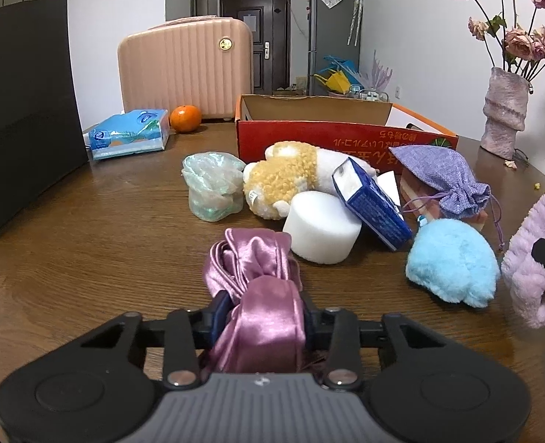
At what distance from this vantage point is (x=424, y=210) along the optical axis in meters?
0.26

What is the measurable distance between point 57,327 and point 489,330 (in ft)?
1.07

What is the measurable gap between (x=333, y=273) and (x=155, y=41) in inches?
22.72

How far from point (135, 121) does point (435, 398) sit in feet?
1.65

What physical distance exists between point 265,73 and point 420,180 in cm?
476.9

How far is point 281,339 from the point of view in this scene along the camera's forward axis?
0.300 ft

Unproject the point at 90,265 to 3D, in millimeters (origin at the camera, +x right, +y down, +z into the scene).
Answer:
(-160, 37, 204)

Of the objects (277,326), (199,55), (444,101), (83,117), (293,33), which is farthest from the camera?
(293,33)

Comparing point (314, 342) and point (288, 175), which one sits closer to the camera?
point (314, 342)

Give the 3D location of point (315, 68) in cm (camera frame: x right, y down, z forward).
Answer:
(48.4, -168.9, 269.4)

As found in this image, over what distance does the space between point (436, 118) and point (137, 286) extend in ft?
5.11

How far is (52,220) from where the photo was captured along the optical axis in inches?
10.27

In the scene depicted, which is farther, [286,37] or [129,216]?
[286,37]

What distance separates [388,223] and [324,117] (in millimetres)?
381

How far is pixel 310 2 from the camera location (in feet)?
7.49

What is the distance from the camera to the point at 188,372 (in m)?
0.06

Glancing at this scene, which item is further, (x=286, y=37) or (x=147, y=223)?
(x=286, y=37)

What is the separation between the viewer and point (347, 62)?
2.25 metres

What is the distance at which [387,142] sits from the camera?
0.33 metres

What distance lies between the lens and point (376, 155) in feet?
1.12

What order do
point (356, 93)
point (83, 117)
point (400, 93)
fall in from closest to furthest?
point (400, 93), point (356, 93), point (83, 117)

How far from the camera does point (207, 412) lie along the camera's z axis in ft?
0.15

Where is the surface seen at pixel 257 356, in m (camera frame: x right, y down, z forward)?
(-0.005, 0.049, 0.091)
